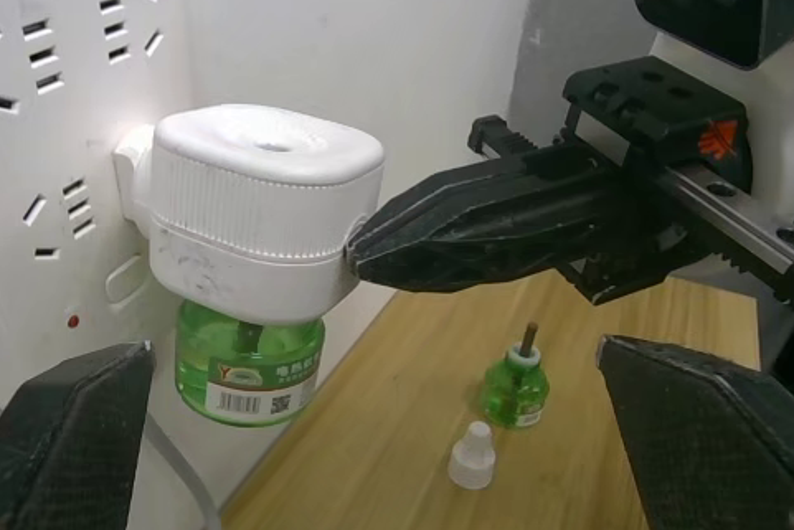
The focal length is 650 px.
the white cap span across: 2.5 cm
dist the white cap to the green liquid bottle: 23.5 cm
